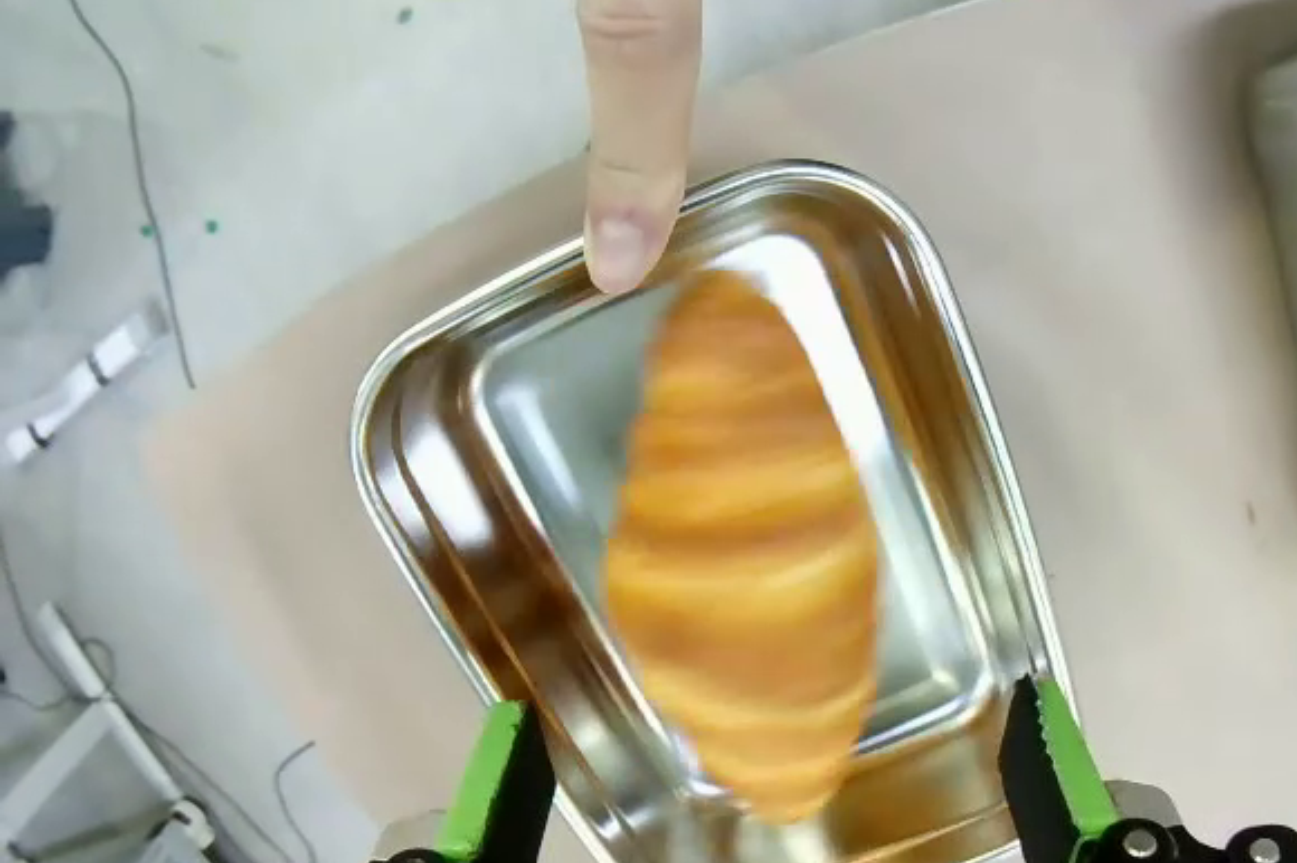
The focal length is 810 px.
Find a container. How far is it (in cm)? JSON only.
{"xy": [528, 428], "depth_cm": 21.1}
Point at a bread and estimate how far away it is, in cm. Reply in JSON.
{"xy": [739, 555], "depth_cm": 17.6}
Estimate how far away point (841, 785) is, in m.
0.244
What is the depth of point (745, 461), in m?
0.176
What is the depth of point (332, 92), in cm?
97.5
